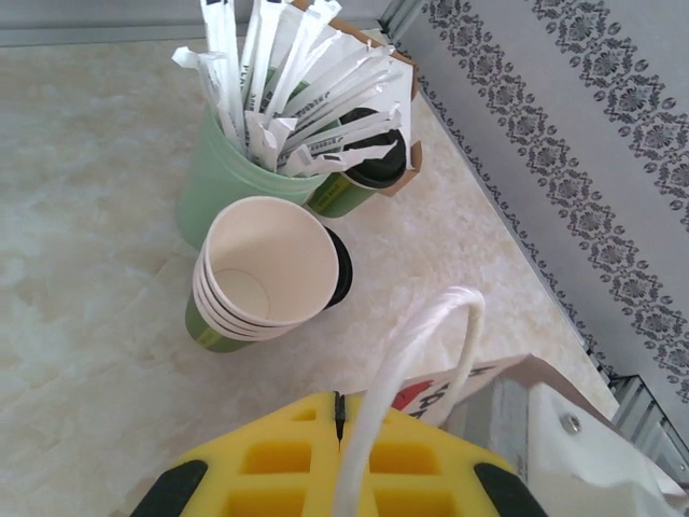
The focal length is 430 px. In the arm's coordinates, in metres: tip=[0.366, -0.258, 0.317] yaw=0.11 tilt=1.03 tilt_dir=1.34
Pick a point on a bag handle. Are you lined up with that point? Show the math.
Bag handle: pixel (348, 487)
Spot straight below the gripper: (151, 463)
Gap right in the picture ≈ -0.015 m (as if seen from straight overhead; perspective puts the point's pixel right of the landing spot)
Gap up in the picture ≈ -0.013 m
Picture right, in the arm's axes = (cos(yaw), sin(yaw)) = (cos(0.11), sin(0.11)) = (0.994, 0.110)
Picture up, in the arm's axes = (-sin(yaw), cos(yaw)) = (-0.110, 0.994)
Move = gap right × picture right + gap up × picture up = -0.015 × (0.994, 0.110) + (-0.013) × (-0.110, 0.994) = (-0.013, -0.015) m
Goal = tip + move = (0.366, -0.258) + (-0.013, -0.015) = (0.353, -0.273) m
Distance to move = √((-0.013)² + (-0.015)²) = 0.01985 m
Lined up (within 0.02 m)? 0.01985 < 0.02, so yes
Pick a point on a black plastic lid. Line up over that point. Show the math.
Black plastic lid: pixel (381, 172)
Spot straight below the gripper: (151, 463)
Gap right in the picture ≈ 0.140 m
Gap up in the picture ≈ 0.250 m
Picture right, in the arm's axes = (cos(yaw), sin(yaw)) = (cos(0.11), sin(0.11)) = (0.994, 0.110)
Picture up, in the arm's axes = (-sin(yaw), cos(yaw)) = (-0.110, 0.994)
Move = gap right × picture right + gap up × picture up = 0.140 × (0.994, 0.110) + 0.250 × (-0.110, 0.994) = (0.112, 0.264) m
Goal = tip + move = (0.366, -0.258) + (0.112, 0.264) = (0.478, 0.006) m
Distance to move = √(0.112² + 0.264²) = 0.287 m
Lined up before moving (within 0.02 m)? 0.287 ≥ 0.02, so no
